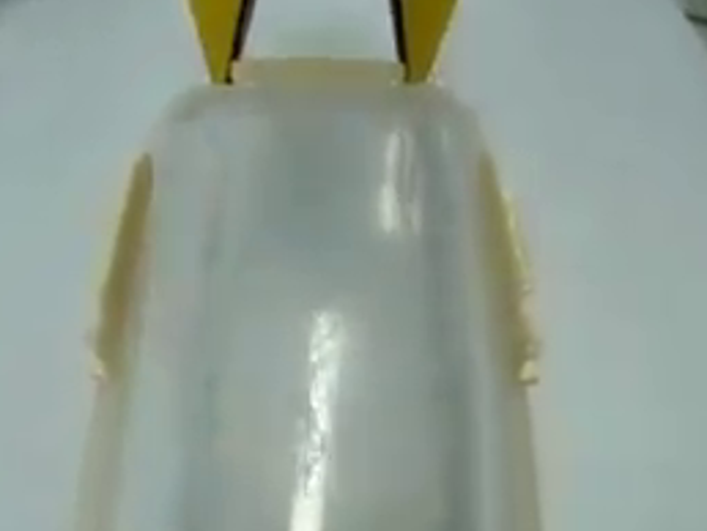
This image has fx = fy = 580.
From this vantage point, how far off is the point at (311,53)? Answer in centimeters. I'd say 36 cm.
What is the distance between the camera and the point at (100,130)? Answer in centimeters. Looks like 33 cm.
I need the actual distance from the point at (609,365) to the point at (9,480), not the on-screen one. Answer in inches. They're about 11 in apart.
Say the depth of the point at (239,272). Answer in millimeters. 229 mm or so.
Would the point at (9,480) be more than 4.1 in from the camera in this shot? Yes.
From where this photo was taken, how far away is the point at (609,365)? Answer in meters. Maybe 0.24 m.
